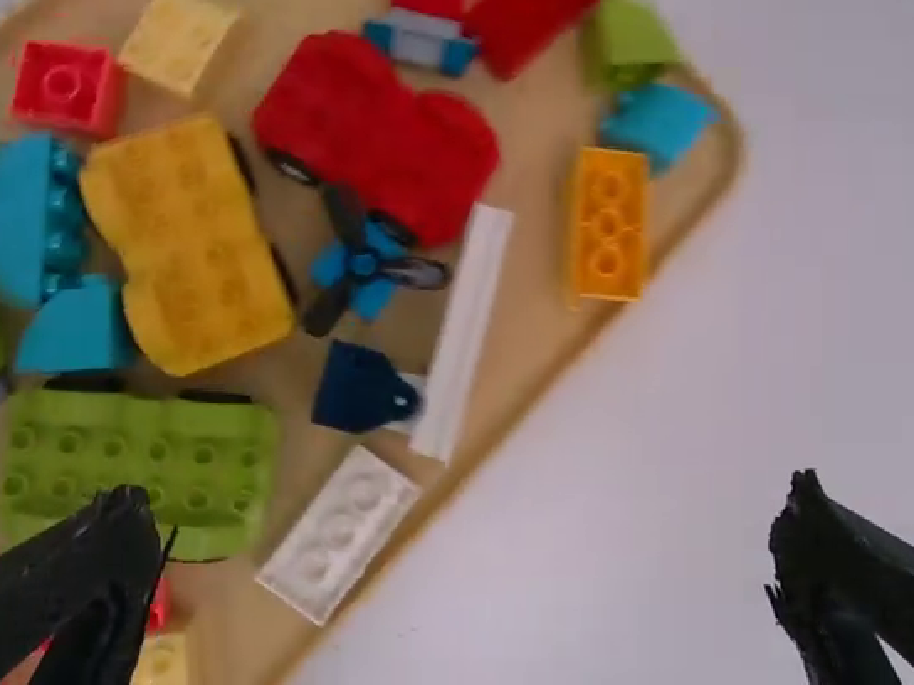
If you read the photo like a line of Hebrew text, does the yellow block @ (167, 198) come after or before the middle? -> after
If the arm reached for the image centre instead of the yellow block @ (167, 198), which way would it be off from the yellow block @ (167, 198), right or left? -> right
